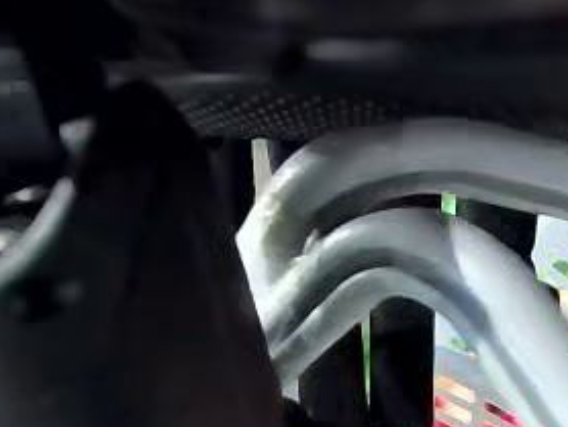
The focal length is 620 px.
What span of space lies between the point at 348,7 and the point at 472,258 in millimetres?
45

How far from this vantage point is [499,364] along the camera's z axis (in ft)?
0.251

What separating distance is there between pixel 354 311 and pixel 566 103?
4.3 centimetres

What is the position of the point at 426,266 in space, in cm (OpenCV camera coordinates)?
(1.9, 0.7, 8.3)

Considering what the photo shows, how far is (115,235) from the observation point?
50 millimetres

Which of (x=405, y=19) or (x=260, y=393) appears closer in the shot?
(x=405, y=19)

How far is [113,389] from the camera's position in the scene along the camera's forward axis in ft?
0.171

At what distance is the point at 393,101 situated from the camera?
0.205 feet

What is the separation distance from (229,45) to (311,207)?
0.106 ft

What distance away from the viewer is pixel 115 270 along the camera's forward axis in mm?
50

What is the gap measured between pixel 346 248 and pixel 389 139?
1.8cm

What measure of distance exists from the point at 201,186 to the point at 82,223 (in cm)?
1.5

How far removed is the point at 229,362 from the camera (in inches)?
2.61

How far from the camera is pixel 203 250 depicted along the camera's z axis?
61mm

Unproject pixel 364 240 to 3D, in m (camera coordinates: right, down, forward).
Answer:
(0.011, 0.004, 0.084)

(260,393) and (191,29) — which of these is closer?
(191,29)

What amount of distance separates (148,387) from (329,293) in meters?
0.038

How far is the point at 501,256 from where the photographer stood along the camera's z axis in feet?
0.268

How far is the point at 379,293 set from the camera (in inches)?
3.42

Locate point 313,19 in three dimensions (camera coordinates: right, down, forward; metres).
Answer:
(0.002, -0.015, 0.050)

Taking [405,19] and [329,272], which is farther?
[329,272]
